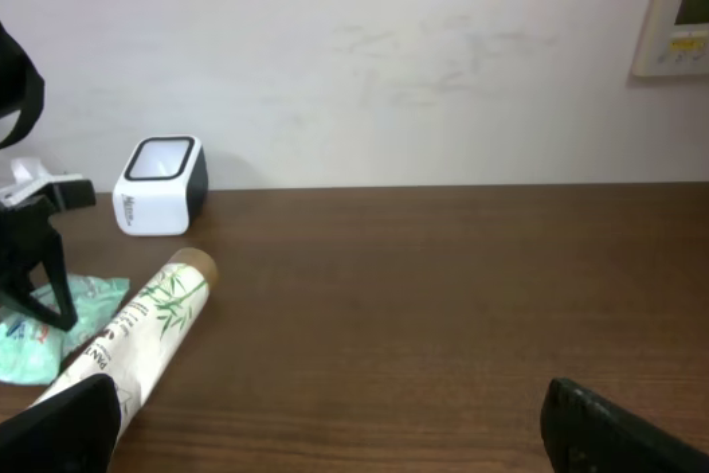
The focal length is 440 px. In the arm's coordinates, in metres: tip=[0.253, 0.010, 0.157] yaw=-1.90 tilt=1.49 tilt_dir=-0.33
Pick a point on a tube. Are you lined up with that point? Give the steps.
Tube: at (144, 329)
Spot straight below the gripper: below the image
Gap right in the image ≈ -0.129 m
Gap up in the image ≈ 0.157 m
Image right, in the arm's axes = (cos(yaw), sin(yaw)) = (cos(-1.90), sin(-1.90)) = (-0.323, -0.946)
Image up, in the arm's axes = (-sin(yaw), cos(yaw)) = (0.946, -0.323)
Move = gap right * image right + gap up * image up = -0.129 * (-0.323, -0.946) + 0.157 * (0.946, -0.323) = (0.190, 0.071) m
Target = tip + move = (0.253, 0.010) + (0.190, 0.071) = (0.443, 0.081) m
Length of the move = sqrt(0.190^2 + 0.071^2) = 0.203 m
Lined up (within 0.02 m)? 0.203 >= 0.02, so no
